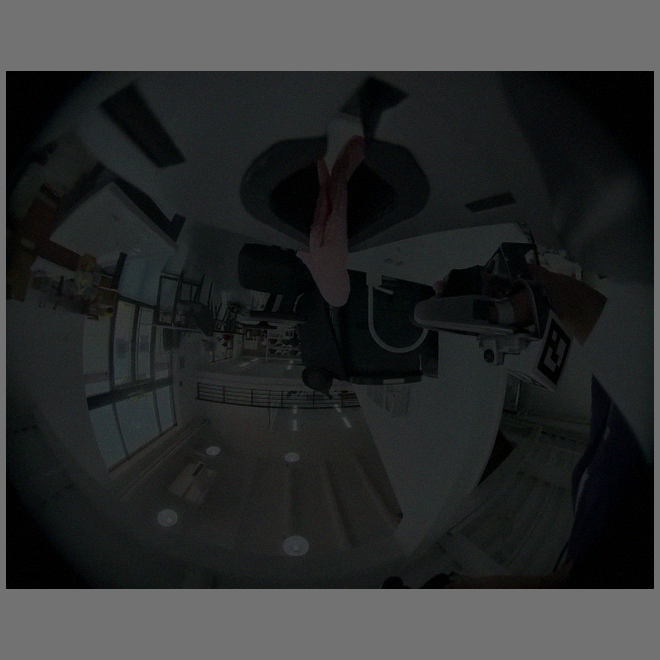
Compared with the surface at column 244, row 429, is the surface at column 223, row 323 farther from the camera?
no
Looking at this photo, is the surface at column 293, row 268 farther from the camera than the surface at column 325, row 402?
no
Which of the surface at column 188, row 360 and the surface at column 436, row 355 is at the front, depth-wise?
the surface at column 436, row 355
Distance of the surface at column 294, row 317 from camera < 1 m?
yes
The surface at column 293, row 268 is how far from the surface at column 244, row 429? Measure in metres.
about 6.92 m
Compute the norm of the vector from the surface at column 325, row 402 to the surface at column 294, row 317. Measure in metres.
about 6.12 m
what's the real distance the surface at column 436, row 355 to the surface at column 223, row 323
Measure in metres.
about 4.18 m
